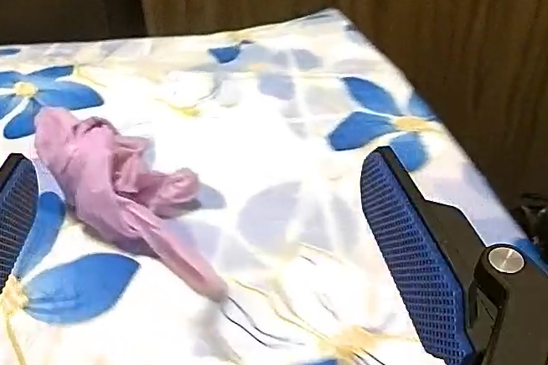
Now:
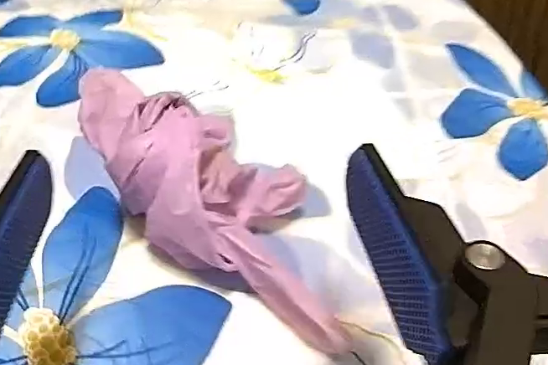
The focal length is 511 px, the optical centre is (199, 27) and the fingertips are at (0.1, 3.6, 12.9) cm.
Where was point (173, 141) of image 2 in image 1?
[92, 146]
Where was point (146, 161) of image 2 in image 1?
[73, 161]
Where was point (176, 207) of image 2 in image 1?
[93, 188]
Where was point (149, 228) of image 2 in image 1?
[79, 210]
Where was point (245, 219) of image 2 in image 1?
[153, 207]
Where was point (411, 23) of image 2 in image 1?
[314, 63]
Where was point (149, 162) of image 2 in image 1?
[75, 161]
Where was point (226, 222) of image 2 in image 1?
[135, 205]
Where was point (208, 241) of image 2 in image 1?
[117, 214]
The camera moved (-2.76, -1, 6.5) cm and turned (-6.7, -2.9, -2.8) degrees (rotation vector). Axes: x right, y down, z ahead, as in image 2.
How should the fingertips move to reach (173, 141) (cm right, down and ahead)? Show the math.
Match in image 1: (92, 146)
Lens distortion: small
Corrected for the turn = (92, 146) rotated by (6.7, 2.9, 2.8) degrees = (116, 79)
Shift in y = 79 - 141 = -62 px
Pixels from centre = 79 - 27 = 52 px
Depth = (focal length * move down - pixels from centre * move ahead) / shift = (511 * (-1) - 52 * 6.5) / (-62) = (-511 - 338) / (-62) = -849 / (-62) = 13.7 cm
Right of the camera = (x - centre x) * depth / focal length = (173 - 199) * 13.7 / 511 = -0.7 cm
Down from the camera = (y - centre y) * depth / focal length = (141 - 27) * 13.7 / 511 = 3.1 cm
From the fingertips = (right, down, depth) - fingertips = (-0.7, 3.1, 13.7) - (0.1, 3.6, 12.9) = (-0.8, -0.5, 0.8) cm
If I closed now, would that point be between the fingertips? maybe
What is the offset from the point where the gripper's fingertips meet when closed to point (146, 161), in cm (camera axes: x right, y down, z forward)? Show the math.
Match in image 1: (73, 161)
Lens distortion: small
Corrected for the turn = (73, 161) rotated by (6.7, 2.9, 2.8) degrees = (98, 92)
Shift in y = 92 - 161 = -69 px
Pixels from centre = 92 - 27 = 65 px
Depth = (focal length * move down - pixels from centre * move ahead) / shift = (511 * (-1) - 65 * 6.5) / (-69) = (-511 - 422.5) / (-69) = -933.5 / (-69) = 13.5 cm
Right of the camera ≈ -1.4 cm
Down from the camera ≈ 3.7 cm
From the fingertips = (right, down, depth) - fingertips = (-1.4, 3.7, 13.5) - (0.1, 3.6, 12.9) = (-1.5, 0.1, 0.6) cm
If I closed now, would that point be between the fingertips? maybe
